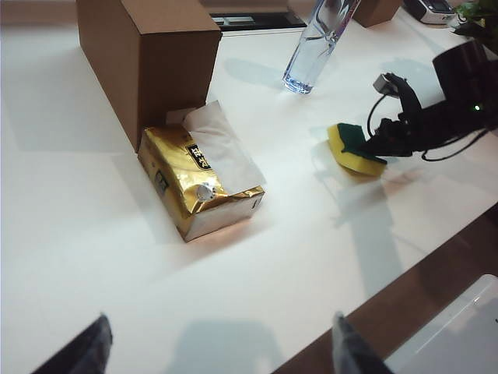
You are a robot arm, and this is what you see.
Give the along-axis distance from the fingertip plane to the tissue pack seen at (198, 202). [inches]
10 inches
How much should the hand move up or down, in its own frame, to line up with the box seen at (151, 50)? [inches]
up by 1 inch
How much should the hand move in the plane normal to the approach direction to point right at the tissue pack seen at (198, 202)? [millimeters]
left by 56 millimeters, then down by 120 millimeters
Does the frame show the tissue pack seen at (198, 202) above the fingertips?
yes
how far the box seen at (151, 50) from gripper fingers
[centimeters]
33 centimeters
